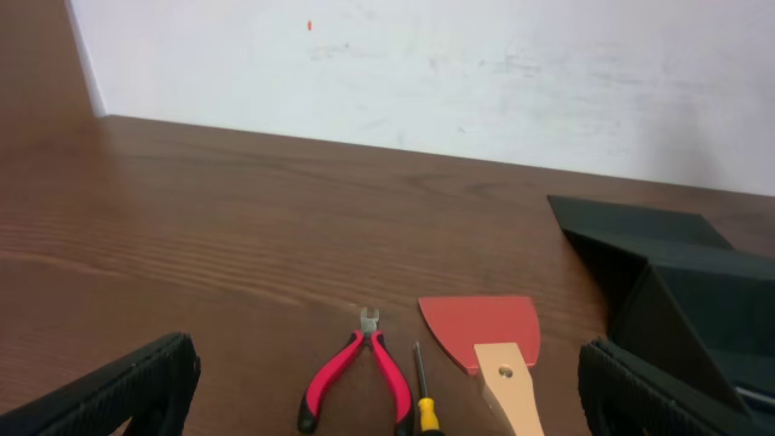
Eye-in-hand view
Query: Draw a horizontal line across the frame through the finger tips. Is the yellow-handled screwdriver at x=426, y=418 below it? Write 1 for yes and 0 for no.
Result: 1
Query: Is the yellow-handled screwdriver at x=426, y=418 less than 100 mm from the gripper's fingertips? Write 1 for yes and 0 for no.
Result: 0
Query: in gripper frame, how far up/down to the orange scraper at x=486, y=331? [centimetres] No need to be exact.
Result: down by 14 cm
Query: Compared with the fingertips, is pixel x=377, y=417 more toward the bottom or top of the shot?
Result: bottom
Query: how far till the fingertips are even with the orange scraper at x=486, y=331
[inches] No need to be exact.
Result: 7 in
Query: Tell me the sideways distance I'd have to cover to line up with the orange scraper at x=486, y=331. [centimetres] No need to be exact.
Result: right by 7 cm
